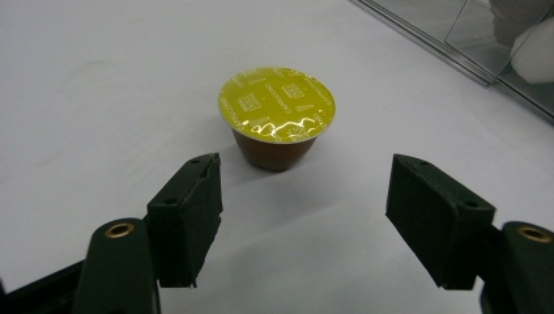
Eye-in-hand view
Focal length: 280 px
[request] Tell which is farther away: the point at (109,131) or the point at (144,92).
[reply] The point at (144,92).
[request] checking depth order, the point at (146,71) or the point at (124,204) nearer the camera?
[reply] The point at (124,204).
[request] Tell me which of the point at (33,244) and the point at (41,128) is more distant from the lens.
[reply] The point at (41,128).
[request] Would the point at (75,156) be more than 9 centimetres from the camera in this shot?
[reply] Yes.
